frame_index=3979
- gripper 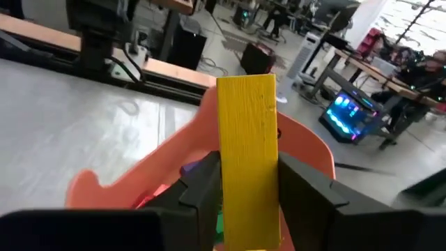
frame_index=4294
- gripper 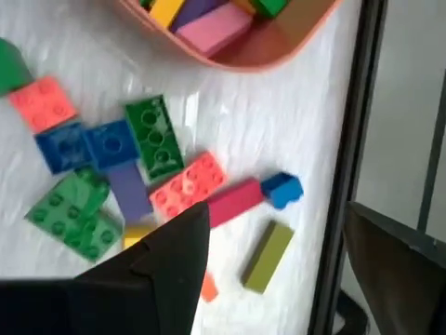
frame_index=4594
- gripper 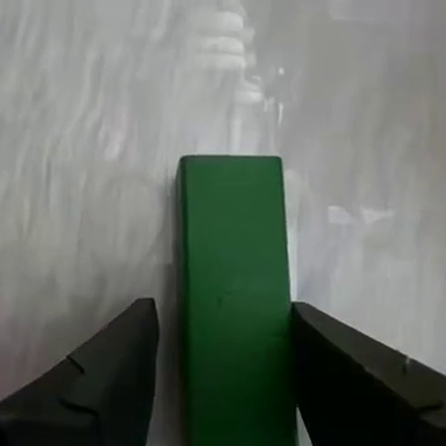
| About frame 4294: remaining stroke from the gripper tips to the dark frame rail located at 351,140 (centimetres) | 21.4 |
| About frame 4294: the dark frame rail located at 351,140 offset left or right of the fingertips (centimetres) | 10.4 right |
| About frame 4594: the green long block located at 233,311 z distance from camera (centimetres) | 9.8 |
